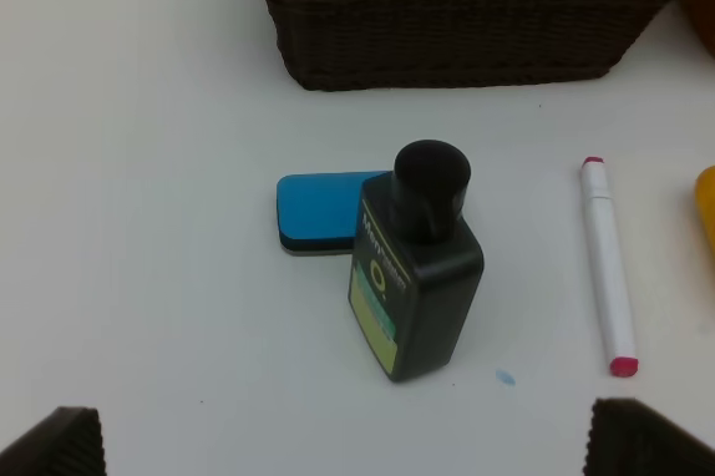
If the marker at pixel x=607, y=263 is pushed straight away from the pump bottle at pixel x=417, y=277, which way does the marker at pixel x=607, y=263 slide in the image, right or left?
right

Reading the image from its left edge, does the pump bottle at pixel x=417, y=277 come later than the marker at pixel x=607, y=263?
no

